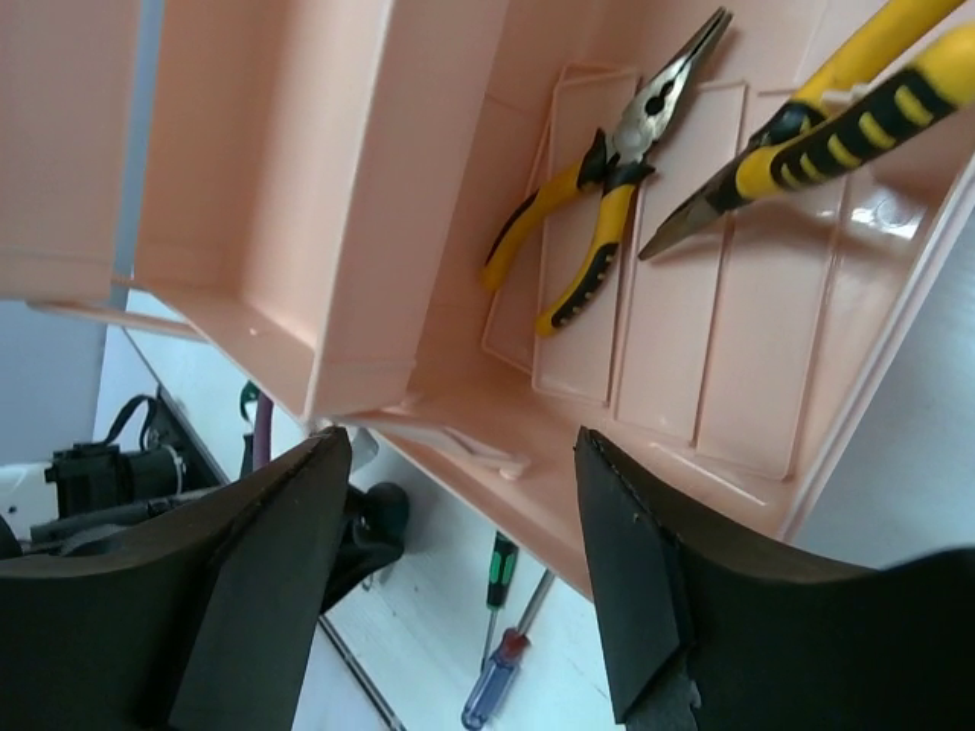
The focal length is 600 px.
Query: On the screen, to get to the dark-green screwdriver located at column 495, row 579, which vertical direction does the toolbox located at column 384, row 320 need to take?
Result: down
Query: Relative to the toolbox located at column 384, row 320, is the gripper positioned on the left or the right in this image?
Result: right
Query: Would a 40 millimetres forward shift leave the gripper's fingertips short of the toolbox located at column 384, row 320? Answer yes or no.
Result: yes
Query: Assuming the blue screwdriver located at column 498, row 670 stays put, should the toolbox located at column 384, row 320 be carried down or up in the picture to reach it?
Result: down
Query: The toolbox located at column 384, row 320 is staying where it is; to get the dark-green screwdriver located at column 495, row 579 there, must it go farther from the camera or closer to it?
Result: closer
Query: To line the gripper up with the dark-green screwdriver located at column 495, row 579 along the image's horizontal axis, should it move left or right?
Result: right
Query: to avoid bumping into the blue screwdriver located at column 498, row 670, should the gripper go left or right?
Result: left
